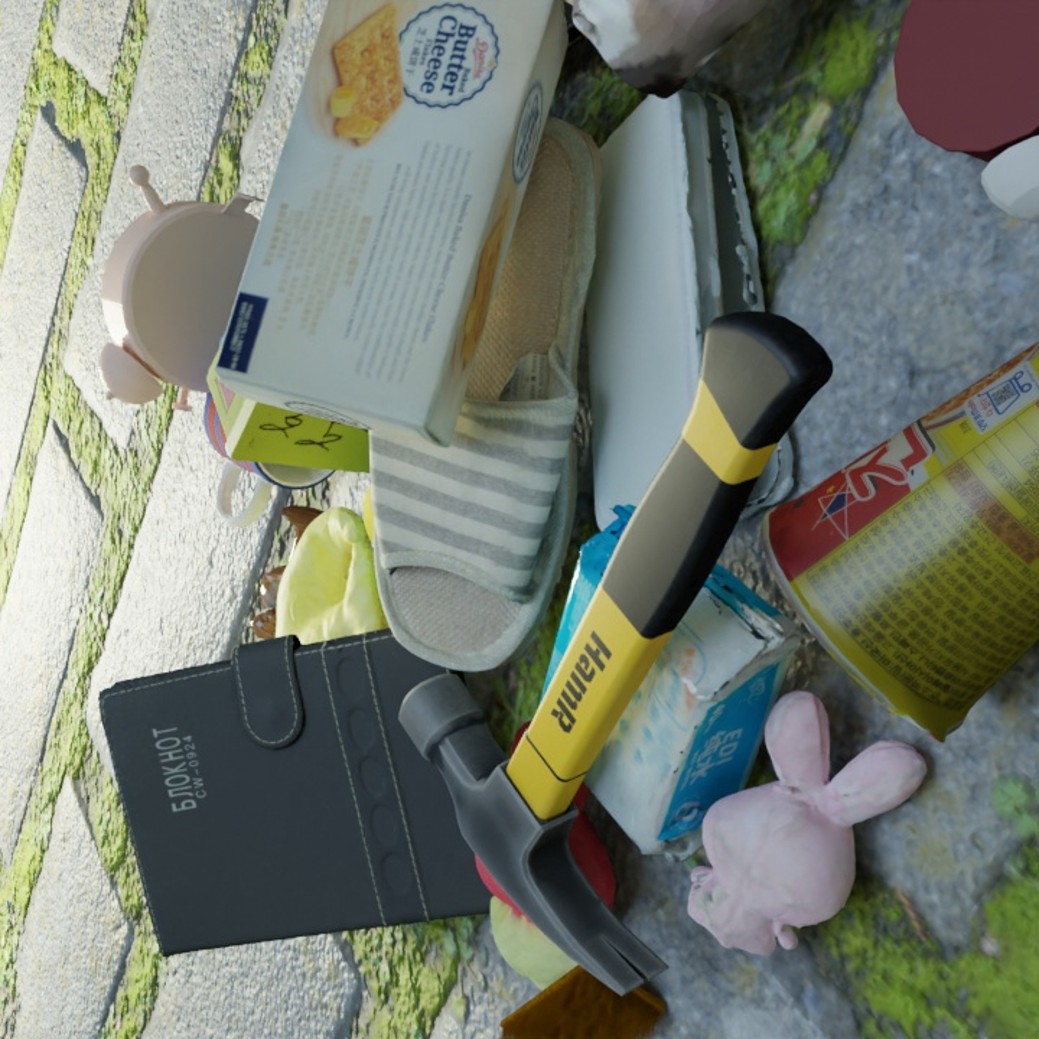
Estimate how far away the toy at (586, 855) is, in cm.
65.3
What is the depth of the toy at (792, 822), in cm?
52.9
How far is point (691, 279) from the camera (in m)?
0.58
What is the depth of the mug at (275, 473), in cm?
88.8
